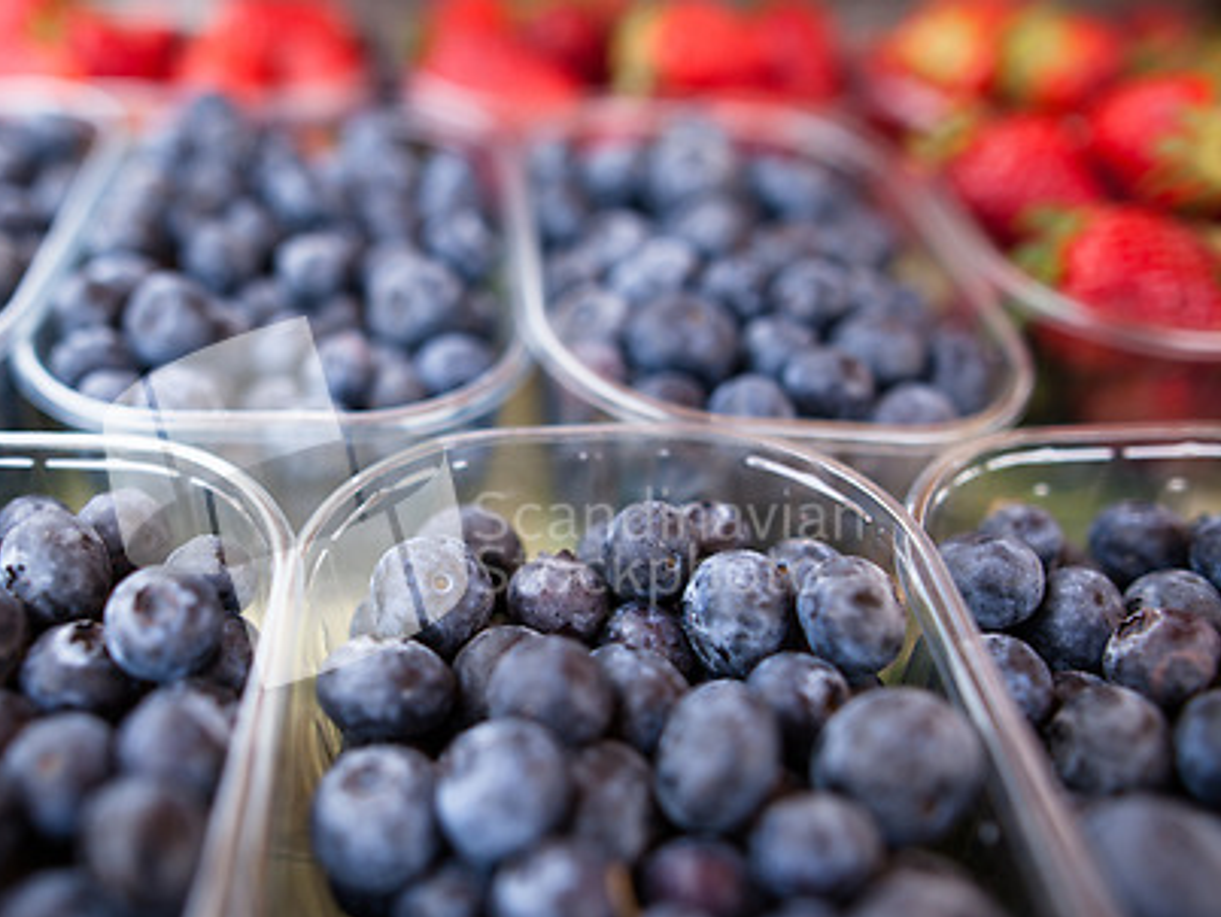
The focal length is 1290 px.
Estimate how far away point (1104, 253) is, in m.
0.241
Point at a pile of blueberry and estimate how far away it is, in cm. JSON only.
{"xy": [283, 259], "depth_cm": 23.5}
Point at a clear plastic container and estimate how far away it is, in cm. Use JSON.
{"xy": [912, 265], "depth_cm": 27.2}
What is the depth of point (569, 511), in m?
0.190
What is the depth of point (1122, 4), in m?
0.340
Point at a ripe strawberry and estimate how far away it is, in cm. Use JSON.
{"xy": [1015, 168], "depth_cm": 26.9}
